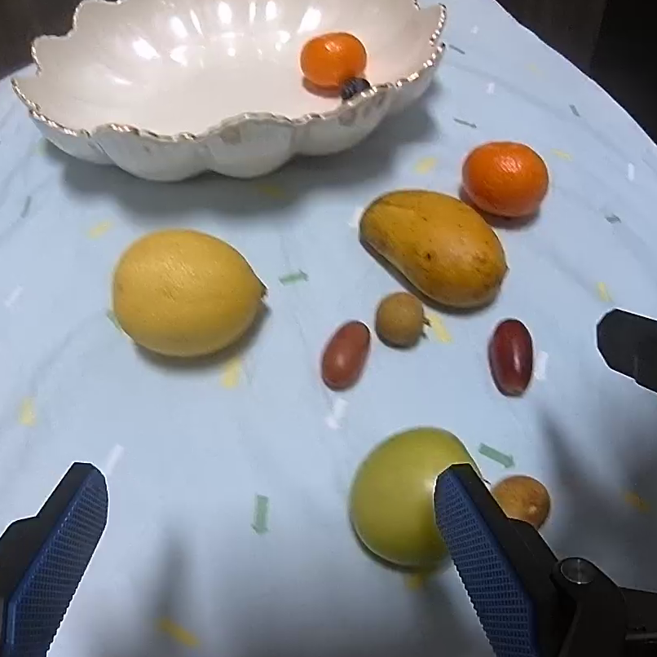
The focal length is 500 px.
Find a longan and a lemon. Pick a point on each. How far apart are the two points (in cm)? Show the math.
Longan: pixel (399, 318), depth: about 20.6 cm
Lemon: pixel (186, 292), depth: about 18.9 cm
Offset in the image plane: about 8.7 cm
Depth offset = 20.6 - 18.9 = 1.7 cm
Straight-line distance = sqrt(offset in the image plane^2 + depth offset^2) = sqrt(8.7^2 + 1.7^2) = 8.9 cm
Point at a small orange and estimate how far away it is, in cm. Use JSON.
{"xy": [333, 58], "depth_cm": 28.8}
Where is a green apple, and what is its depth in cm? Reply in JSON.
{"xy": [399, 497], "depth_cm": 14.4}
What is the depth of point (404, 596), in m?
0.160
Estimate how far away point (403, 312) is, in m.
0.206
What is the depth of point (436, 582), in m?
0.160
